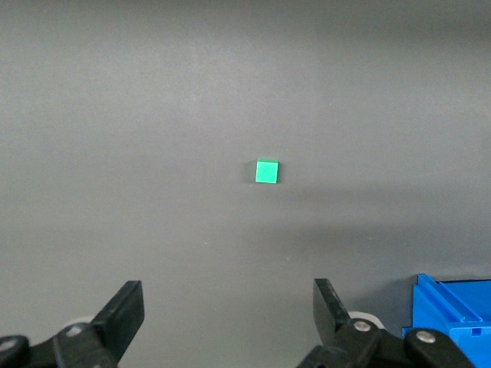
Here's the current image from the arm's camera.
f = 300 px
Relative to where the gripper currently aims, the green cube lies 41 millimeters to the right and 60 millimeters up.
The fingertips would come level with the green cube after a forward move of 347 millimeters.
